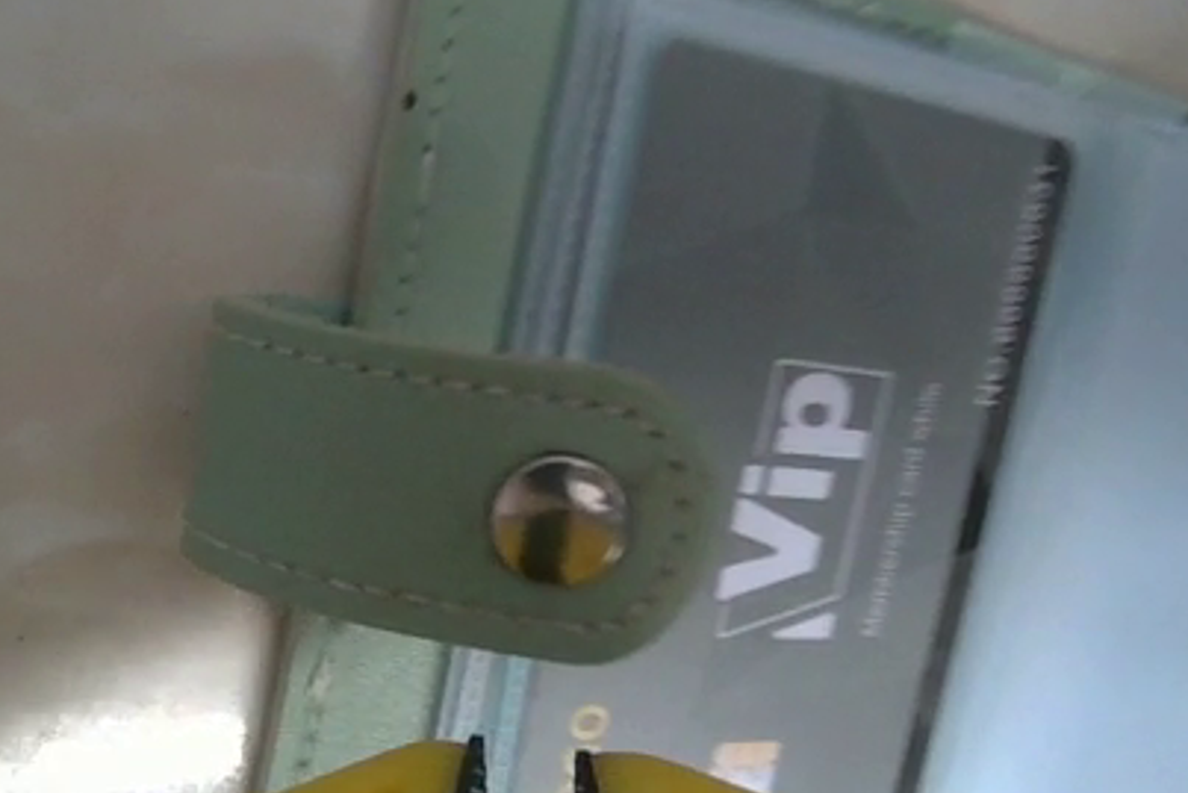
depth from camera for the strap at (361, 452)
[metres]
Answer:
0.086 m or so.
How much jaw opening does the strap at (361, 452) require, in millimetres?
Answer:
21 mm
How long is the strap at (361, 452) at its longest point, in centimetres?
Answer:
Probably 4.1 cm.
